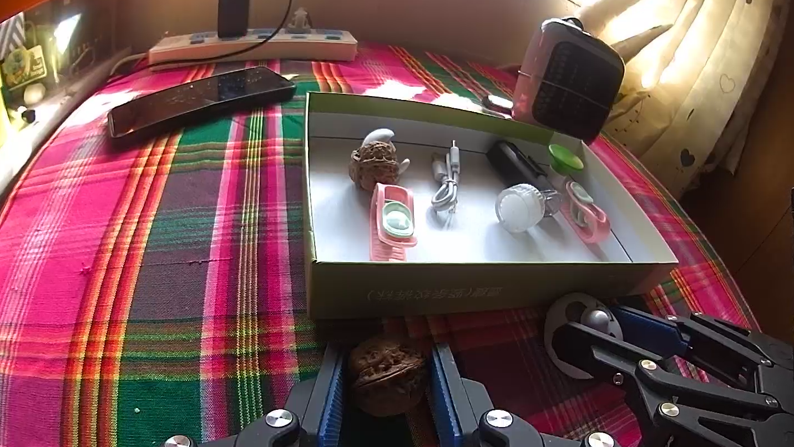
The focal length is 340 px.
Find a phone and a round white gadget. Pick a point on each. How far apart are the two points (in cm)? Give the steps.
Phone: at (193, 103), depth ≈ 21.3 cm
Round white gadget: at (520, 206), depth ≈ 18.6 cm
Offset in the image plane ≈ 24.5 cm
Depth offset = 21.3 - 18.6 = 2.7 cm
Total distance = sqrt(offset in the image plane^2 + depth offset^2) = sqrt(24.5^2 + 2.7^2) = 24.6 cm
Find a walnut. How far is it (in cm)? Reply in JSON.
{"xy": [388, 373], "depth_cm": 10.4}
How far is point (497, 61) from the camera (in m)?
0.53
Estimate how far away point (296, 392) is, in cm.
9.0
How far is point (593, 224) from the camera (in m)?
0.20
